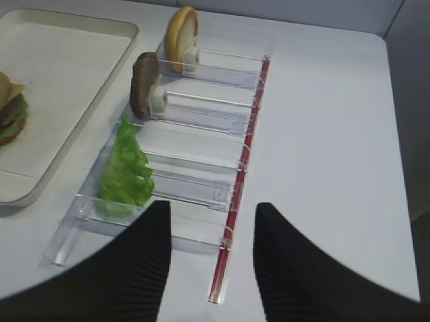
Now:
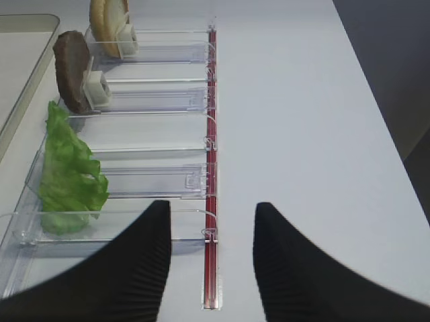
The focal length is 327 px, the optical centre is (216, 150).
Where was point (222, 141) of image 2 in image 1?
[253, 165]
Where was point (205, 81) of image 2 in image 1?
[250, 107]
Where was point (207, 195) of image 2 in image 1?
[230, 210]
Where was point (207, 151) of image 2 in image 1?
[238, 172]
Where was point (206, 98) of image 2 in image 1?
[247, 123]
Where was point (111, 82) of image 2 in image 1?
[171, 94]
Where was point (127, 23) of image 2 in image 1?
[194, 45]
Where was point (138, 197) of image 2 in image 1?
[175, 199]
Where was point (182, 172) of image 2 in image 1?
[213, 185]
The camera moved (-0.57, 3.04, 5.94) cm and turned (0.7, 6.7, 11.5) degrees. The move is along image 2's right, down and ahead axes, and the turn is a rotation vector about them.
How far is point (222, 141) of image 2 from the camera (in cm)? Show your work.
Match in image 1: (253, 165)
Lens distortion: small
Corrected for the turn = (253, 165) rotated by (-0.7, -6.7, -11.5) degrees = (217, 165)
Parallax in y = 165 − 141 = 24 px
Pixels from centre = 165 − 150 = 15 px
Depth = (focal length × move down − pixels from centre × move ahead) ÷ parallax = (327 × 3.04 − 15 × 5.94) ÷ 24 = (994.08 − 89.1) ÷ 24 = 904.98 ÷ 24 = 37.7 cm
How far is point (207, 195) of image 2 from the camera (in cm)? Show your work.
Match in image 1: (230, 210)
Lens distortion: small
Corrected for the turn = (230, 210) rotated by (-0.7, -6.7, -11.5) degrees = (204, 214)
Parallax in y = 214 − 195 = 19 px
Pixels from centre = 214 − 150 = 64 px
Depth = (focal length × move down − pixels from centre × move ahead) ÷ parallax = (327 × 3.04 − 64 × 5.94) ÷ 19 = (994.08 − 380.16) ÷ 19 = 613.92 ÷ 19 = 32.3 cm
